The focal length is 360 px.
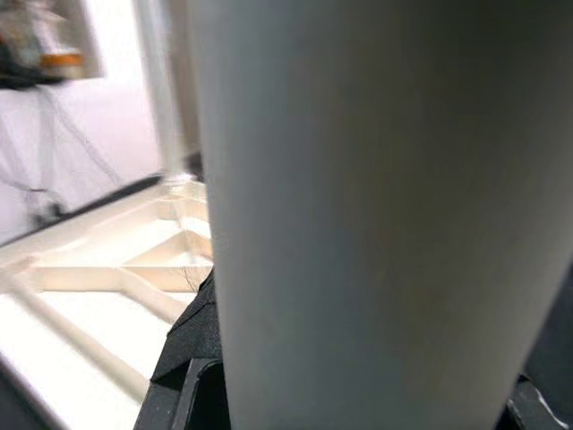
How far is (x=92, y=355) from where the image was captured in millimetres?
287

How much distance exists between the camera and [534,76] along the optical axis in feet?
0.13

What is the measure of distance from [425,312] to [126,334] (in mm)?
312

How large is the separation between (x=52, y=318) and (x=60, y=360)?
0.05 metres

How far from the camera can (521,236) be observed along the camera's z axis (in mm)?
47

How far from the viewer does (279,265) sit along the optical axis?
0.05 metres

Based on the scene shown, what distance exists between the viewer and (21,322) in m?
0.32

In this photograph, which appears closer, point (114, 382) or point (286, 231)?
point (286, 231)

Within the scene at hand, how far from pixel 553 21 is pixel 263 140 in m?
0.03

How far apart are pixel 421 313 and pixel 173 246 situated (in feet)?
1.34

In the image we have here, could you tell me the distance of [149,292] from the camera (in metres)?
0.35

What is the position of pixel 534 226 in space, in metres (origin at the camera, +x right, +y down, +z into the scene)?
(0.032, 0.002, 0.046)

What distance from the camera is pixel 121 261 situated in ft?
1.36

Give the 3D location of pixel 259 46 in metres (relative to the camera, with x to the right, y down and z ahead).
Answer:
(-0.003, -0.019, 0.042)

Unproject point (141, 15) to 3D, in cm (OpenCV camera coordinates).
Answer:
(-18.0, -24.6, 45.6)

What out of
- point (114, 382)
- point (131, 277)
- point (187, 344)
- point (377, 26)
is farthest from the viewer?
point (131, 277)

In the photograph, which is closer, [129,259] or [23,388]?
[23,388]

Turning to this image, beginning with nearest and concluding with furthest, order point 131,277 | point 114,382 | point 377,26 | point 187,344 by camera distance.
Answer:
point 377,26
point 187,344
point 114,382
point 131,277

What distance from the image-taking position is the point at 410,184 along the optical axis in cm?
4.3

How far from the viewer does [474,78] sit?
39mm

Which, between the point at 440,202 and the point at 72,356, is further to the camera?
the point at 72,356

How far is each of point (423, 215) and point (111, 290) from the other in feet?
1.26

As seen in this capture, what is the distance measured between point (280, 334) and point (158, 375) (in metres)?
0.03
